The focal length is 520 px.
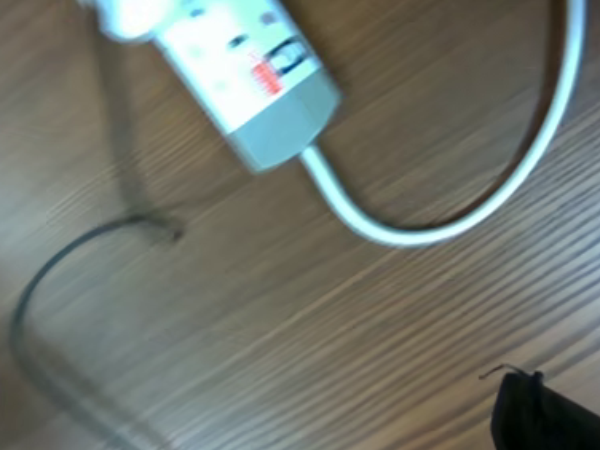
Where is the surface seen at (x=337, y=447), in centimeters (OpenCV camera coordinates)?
(2.6, 16.0, 38.3)

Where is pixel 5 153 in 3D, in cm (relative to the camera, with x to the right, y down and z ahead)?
(-19.4, -4.7, 32.0)

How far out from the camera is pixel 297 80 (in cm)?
29.8

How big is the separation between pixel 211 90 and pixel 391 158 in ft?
0.400

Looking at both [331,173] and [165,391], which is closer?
[331,173]

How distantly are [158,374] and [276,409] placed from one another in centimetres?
8.8

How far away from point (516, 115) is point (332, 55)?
0.395 ft

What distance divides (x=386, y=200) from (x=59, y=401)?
0.272 m

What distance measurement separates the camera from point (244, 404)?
1.217ft

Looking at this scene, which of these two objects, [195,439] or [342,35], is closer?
[342,35]

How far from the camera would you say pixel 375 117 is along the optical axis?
32.9cm

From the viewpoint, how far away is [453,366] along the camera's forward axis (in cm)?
37.3

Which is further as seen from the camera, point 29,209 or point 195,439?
point 195,439

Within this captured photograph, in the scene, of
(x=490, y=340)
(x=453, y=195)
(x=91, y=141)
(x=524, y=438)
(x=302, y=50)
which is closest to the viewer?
(x=524, y=438)

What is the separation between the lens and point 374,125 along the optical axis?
330mm

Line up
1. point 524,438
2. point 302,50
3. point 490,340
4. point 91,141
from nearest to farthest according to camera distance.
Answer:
point 524,438, point 302,50, point 91,141, point 490,340

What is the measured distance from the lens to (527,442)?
0.294ft

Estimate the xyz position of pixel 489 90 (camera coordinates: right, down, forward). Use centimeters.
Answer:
(11.5, -8.4, 32.9)

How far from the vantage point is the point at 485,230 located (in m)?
0.351

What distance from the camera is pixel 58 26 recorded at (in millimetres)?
304

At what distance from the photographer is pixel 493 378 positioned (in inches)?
14.83

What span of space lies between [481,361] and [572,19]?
0.225 meters

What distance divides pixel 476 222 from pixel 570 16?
134mm
